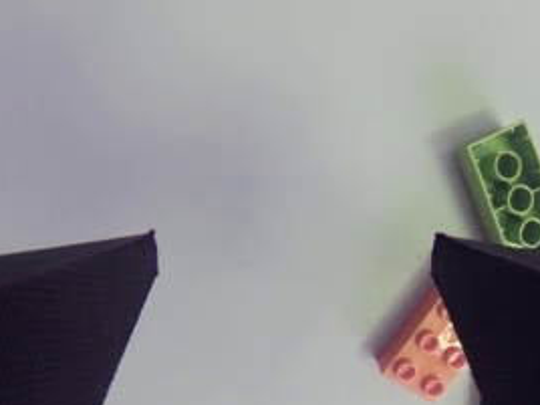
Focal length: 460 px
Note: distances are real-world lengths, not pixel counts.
As the crow flies, point x=238, y=59 to point x=480, y=248 is 6.1 inches.
The distance from the camera to point x=238, y=59 comes out to 8.3 inches.
Point x=480, y=248 appears at a camera distance of 3.6 inches.
Of point x=315, y=387 and point x=59, y=355, nearest the camera position is point x=59, y=355.
